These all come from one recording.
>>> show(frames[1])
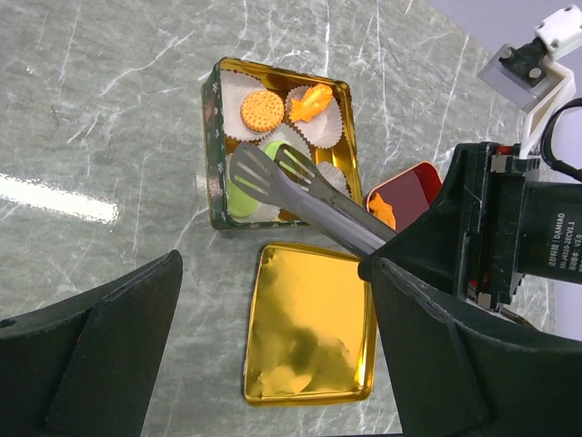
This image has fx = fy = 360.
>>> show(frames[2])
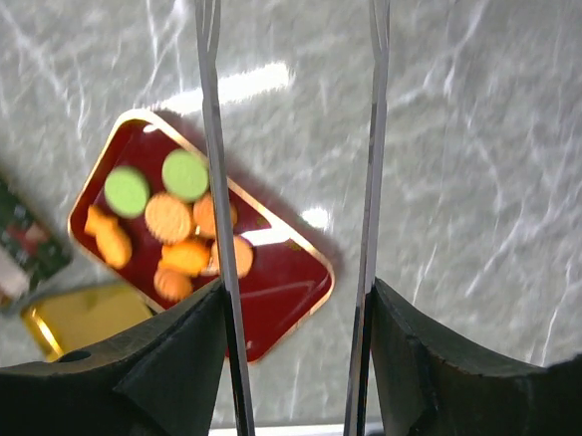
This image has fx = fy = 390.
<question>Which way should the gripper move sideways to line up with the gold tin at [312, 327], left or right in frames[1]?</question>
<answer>right</answer>
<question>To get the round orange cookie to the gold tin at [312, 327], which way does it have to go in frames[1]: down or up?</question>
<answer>down</answer>
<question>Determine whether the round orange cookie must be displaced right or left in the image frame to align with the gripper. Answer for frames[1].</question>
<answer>right</answer>
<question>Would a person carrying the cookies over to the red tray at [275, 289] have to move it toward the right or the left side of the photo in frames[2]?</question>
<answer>right</answer>
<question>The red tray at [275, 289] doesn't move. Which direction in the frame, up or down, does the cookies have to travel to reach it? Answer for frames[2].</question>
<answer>down</answer>
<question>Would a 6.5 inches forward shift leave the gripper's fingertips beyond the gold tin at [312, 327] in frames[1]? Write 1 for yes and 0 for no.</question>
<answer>1</answer>
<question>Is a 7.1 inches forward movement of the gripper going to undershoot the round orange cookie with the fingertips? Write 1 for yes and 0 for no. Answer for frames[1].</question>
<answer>1</answer>
